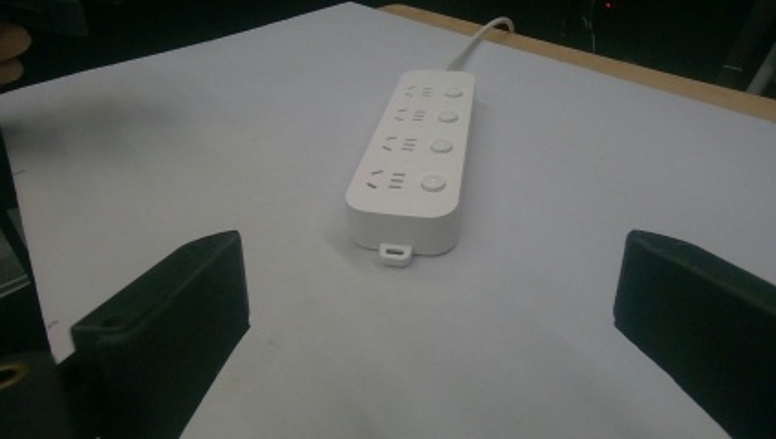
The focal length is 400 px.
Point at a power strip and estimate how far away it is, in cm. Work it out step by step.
Location: (410, 165)
Edges: (361, 160), (463, 172)
Size in pixels = √((463 - 361)² + (172 - 160)²) = 103 px
Real size ≈ 6.6 cm
Distance = focal length × real size / size in pixels = 400 × 6.6 / 103 = 25.6 cm
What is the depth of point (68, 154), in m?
0.340
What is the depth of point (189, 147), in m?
0.343
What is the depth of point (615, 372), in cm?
18.2
